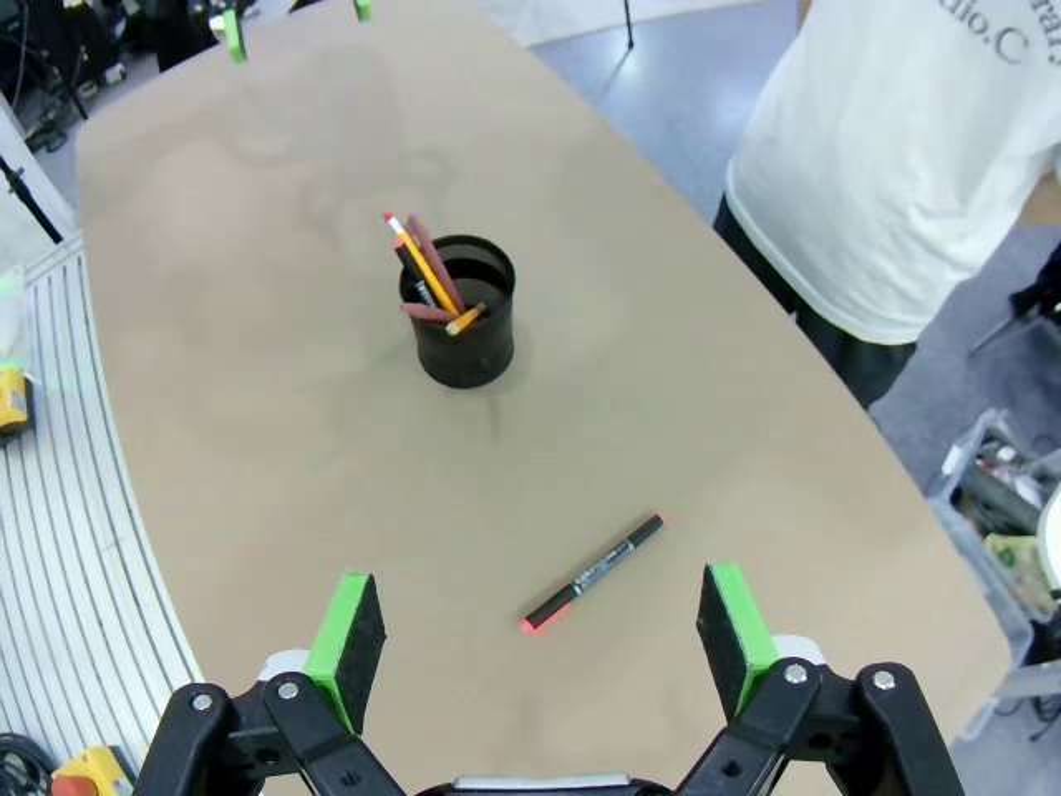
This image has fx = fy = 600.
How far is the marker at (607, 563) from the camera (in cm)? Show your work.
True span ≈ 13.4 cm
Edges: (524, 631), (663, 518)
Span in pixels = √((663 − 524)² + (631 − 518)²) = 179 px
Distance from the camera = focal length × true span ÷ span in pixels = 600 × 13.4 ÷ 179 = 44.9 cm
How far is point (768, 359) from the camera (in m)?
0.513
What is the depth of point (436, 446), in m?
0.472
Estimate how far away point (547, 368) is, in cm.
50.2
